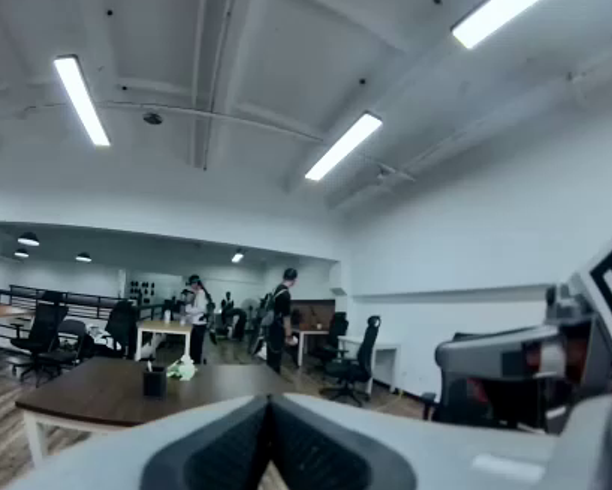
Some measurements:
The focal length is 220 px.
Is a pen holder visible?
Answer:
yes
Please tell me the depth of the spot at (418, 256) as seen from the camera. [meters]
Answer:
3.12
